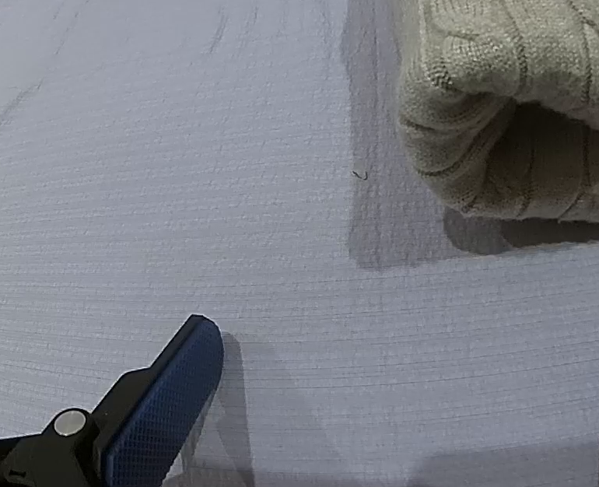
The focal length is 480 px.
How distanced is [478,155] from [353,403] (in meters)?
0.07

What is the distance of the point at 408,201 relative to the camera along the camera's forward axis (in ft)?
0.45

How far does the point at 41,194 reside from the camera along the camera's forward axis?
17.3 cm

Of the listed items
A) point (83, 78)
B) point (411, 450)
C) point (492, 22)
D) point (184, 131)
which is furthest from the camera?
point (83, 78)

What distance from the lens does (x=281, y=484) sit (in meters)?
0.11

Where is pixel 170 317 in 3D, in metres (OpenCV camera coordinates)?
(-0.037, 0.021, 0.134)

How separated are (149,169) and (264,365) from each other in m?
0.08

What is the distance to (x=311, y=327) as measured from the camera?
0.408ft

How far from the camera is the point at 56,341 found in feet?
0.45

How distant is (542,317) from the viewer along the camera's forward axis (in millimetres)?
110

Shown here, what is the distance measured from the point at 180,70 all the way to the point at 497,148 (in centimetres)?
13.9

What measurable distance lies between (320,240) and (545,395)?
73mm

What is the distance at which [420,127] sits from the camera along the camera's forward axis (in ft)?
0.30

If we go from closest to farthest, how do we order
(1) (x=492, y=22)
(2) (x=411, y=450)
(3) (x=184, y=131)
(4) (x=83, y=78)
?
(1) (x=492, y=22) < (2) (x=411, y=450) < (3) (x=184, y=131) < (4) (x=83, y=78)

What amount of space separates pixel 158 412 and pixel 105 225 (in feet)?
0.28

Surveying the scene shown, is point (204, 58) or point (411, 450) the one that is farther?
point (204, 58)

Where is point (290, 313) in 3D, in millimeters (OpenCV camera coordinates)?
(-3, 18, 128)

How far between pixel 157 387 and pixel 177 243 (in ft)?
0.20

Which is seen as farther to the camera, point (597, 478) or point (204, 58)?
point (204, 58)

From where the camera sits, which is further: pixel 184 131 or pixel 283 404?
pixel 184 131

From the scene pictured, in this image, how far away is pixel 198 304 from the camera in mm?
134

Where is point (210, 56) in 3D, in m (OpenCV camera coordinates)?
(-0.041, -0.077, 0.191)

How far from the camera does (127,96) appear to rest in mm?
190
